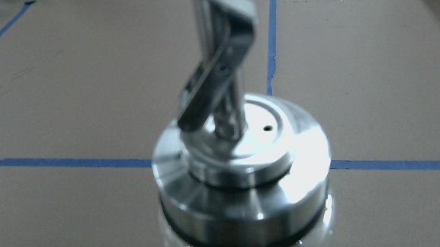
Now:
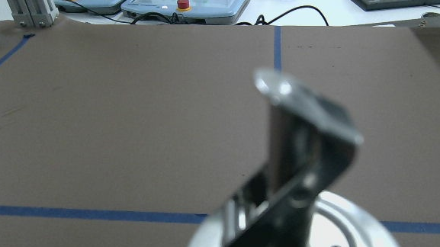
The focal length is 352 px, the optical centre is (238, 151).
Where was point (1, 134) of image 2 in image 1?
[11, 96]
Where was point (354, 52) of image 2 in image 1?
[349, 4]
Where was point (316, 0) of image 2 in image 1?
out of view
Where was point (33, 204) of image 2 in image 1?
[46, 156]
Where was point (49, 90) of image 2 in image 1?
[53, 53]
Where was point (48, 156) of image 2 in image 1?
[56, 114]
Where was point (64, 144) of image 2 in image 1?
[70, 102]
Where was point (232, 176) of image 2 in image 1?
hidden
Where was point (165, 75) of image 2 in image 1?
[162, 34]
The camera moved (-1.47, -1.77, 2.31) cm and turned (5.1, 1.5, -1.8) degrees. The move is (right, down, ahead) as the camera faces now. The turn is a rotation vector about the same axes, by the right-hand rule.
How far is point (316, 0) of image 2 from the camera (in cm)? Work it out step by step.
Match in image 1: out of view, so can't triangulate
Estimated depth ~ 95.7 cm
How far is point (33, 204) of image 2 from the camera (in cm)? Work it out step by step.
Match in image 1: (46, 156)
Lens distortion: small
With the camera's turn undone = (46, 156) rotated by (-5.1, -1.5, 1.8) degrees = (32, 181)
Shift in y = 181 - 204 = -23 px
Pixels from centre = 181 - 151 = 30 px
Depth = (focal length * move down - pixels from centre * move ahead) / shift = (352 * (-1.77) - 30 * 2.31) / (-23) = (-623.04 - 69.3) / (-23) = -692.34 / (-23) = 30.1 cm
